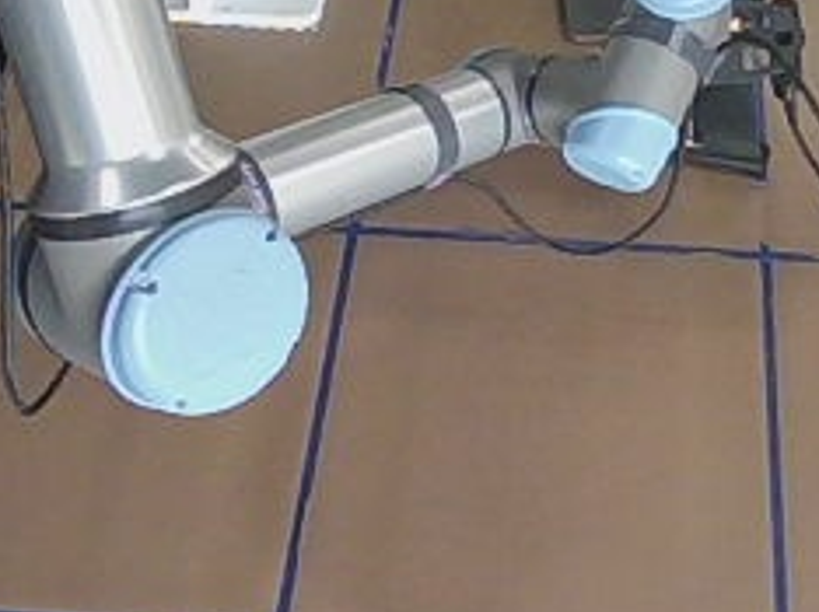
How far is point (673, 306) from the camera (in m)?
1.202
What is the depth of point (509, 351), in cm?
117.3
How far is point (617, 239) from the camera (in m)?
1.227
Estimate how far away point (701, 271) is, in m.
1.229
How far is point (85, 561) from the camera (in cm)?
106.0
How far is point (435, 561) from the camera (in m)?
1.061
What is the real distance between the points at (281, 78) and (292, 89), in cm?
2.0
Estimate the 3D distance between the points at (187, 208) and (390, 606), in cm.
47.5
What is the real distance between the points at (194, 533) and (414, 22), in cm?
61.8
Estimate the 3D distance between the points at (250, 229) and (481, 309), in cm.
52.6
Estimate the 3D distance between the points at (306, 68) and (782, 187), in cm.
51.5
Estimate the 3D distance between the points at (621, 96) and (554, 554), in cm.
38.2
